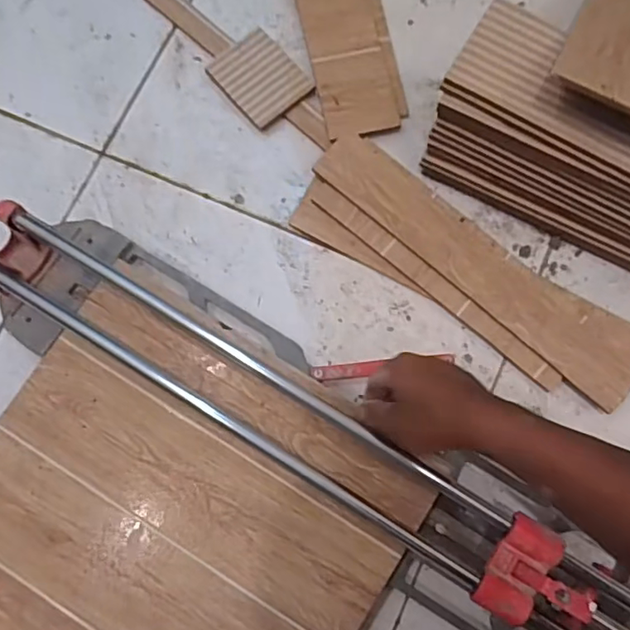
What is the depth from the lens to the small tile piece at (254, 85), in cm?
62.5
